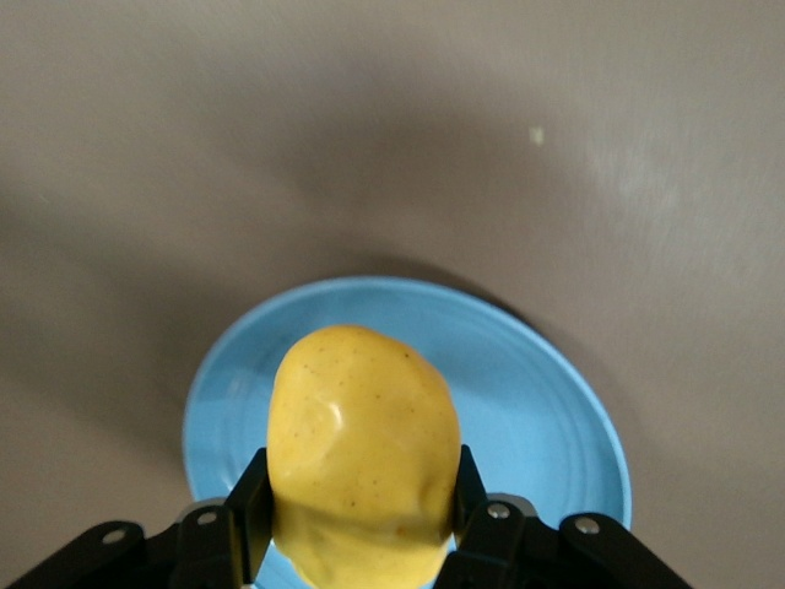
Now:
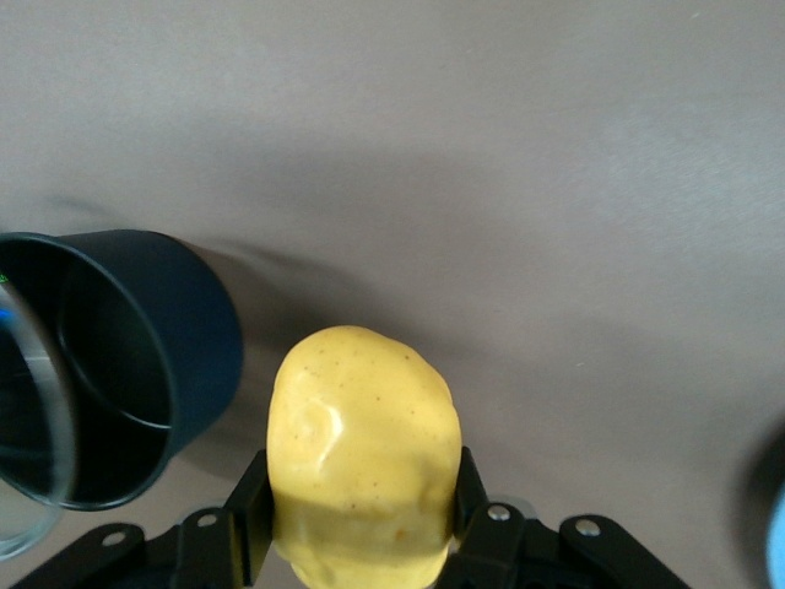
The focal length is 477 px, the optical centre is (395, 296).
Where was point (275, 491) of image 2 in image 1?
on the gripper
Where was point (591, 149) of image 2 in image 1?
out of view
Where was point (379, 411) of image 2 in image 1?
moved
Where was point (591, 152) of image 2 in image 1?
out of view
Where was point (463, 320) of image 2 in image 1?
out of view
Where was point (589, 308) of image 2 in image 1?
[41, 120]
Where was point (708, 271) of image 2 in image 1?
[155, 93]
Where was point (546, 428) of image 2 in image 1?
[15, 269]
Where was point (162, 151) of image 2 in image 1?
out of view
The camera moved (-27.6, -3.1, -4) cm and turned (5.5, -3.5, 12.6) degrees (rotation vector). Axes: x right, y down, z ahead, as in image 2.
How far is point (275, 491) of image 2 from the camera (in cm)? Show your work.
Match in image 1: it moves with the camera, so can't triangulate
Depth by eye ≈ 13.5 cm
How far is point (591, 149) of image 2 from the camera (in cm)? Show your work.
Match in image 1: out of view, so can't triangulate
Depth by eye ≈ 25.5 cm
